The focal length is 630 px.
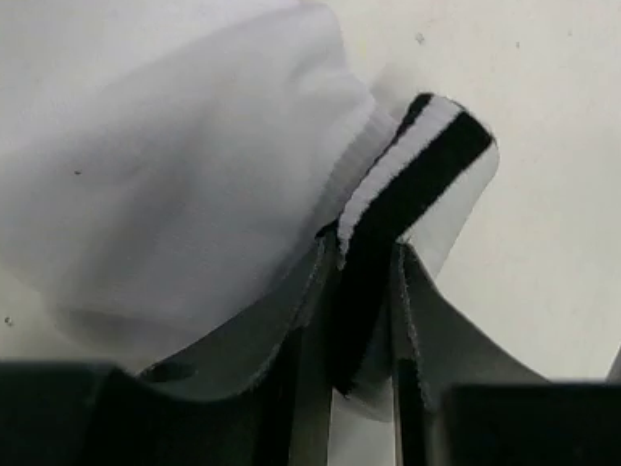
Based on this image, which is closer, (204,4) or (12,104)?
(12,104)

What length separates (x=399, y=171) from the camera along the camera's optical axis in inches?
5.72

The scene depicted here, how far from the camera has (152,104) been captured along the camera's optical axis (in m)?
0.145

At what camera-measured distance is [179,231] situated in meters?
0.146

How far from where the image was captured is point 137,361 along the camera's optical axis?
0.142 meters

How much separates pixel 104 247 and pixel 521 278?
0.130m

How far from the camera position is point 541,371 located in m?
0.204

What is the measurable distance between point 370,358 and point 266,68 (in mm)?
75

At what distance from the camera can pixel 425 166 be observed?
146 millimetres

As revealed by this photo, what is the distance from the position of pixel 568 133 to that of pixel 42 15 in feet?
0.570

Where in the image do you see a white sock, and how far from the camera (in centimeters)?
[152,178], 14.4 centimeters

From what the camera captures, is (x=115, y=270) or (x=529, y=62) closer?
(x=115, y=270)

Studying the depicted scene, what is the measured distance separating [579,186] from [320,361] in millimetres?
156

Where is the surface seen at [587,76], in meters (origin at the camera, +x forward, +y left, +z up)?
(0.231, -0.108, 0.061)

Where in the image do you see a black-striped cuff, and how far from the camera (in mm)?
(416,168), 145 mm

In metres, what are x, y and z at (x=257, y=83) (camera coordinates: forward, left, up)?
(0.156, 0.013, 0.037)

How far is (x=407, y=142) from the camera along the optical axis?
0.485ft

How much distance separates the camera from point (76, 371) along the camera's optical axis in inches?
1.45

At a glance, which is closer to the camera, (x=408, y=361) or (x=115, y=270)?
(x=408, y=361)
